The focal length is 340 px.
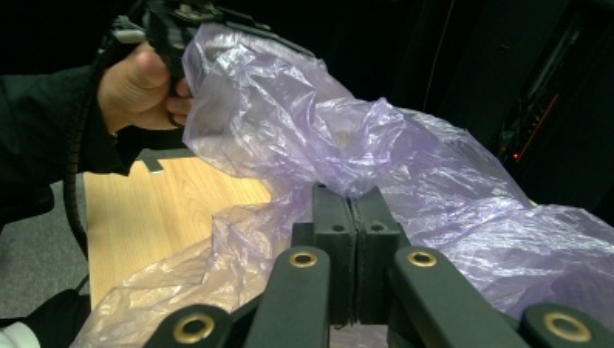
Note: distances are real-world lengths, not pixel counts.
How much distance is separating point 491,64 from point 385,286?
5.404ft

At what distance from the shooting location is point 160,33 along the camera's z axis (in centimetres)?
24.9

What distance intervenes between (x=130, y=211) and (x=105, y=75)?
0.695 feet

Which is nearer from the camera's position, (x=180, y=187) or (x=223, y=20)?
(x=223, y=20)

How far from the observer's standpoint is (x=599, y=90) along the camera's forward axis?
4.960ft

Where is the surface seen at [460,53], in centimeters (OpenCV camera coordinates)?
(69.4, -54.7, 151.0)

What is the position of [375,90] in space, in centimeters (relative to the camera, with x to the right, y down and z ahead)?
(33.8, -41.3, 166.4)

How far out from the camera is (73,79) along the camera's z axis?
309 millimetres

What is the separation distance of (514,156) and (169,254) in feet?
6.900

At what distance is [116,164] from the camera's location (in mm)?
340

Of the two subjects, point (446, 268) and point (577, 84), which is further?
point (577, 84)

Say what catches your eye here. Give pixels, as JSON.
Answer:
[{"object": "film", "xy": [311, 139]}]

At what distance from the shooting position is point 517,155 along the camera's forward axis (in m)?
1.952

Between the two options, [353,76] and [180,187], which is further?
[353,76]

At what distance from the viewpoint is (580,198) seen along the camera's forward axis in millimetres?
1514

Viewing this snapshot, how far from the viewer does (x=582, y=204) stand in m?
1.503

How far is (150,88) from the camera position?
0.287 m

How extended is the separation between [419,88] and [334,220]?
164.7 cm
